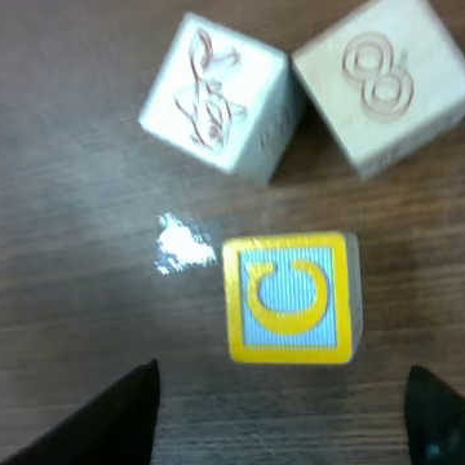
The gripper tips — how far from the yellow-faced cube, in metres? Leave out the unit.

0.026

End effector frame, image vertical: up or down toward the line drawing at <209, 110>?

up

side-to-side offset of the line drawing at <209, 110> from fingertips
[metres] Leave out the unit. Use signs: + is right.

-0.017

